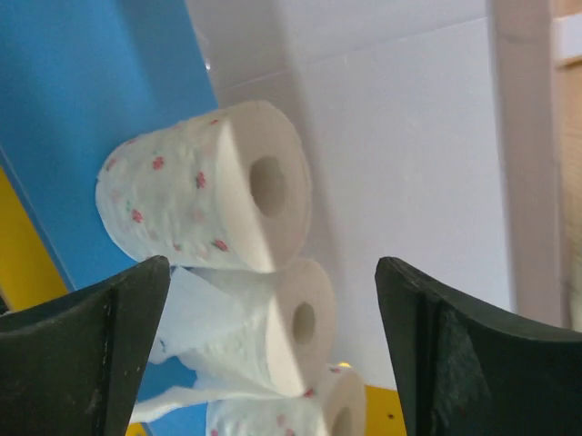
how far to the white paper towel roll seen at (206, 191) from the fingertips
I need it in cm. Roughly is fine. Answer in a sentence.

The distance from the fingertips to the white paper towel roll seen at (206, 191) is 7 cm.

